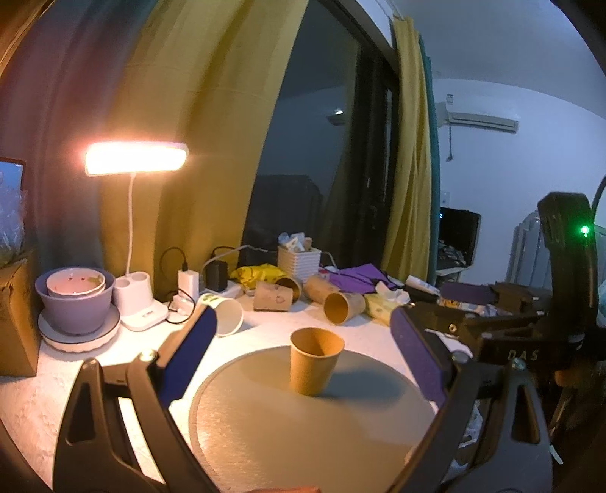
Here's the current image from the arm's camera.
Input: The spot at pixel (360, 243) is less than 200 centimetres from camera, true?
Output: Yes
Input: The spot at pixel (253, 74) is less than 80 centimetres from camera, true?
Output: Yes
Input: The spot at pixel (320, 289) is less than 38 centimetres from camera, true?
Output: No
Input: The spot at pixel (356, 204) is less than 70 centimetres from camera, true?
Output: No
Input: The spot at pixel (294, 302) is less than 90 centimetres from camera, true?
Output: Yes
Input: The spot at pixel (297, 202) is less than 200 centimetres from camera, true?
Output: Yes
